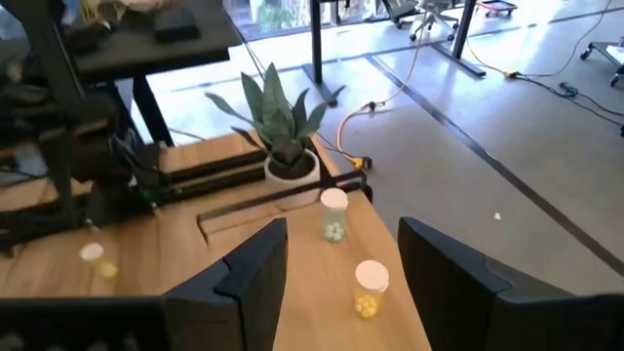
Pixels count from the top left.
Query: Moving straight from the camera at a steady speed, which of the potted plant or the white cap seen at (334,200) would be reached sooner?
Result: The white cap
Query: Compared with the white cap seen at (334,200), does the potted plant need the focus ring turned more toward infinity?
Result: Yes
